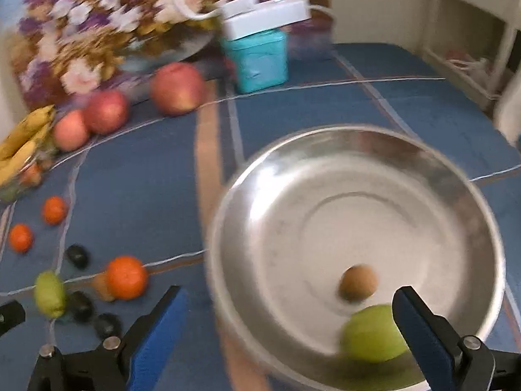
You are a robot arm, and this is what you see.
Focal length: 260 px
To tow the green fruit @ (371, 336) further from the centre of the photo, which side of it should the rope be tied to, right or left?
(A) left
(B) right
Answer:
B
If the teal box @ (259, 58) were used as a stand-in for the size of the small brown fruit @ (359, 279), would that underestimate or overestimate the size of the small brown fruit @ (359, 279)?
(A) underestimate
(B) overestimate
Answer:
B
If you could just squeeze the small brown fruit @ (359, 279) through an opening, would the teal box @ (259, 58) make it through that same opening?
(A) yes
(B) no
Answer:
B
